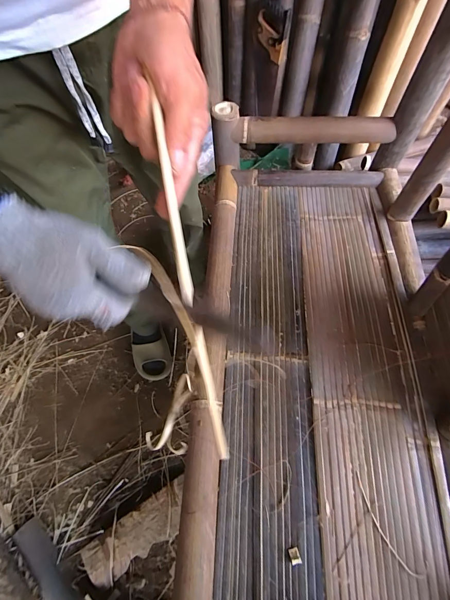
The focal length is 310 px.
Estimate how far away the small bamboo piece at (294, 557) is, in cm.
50.1
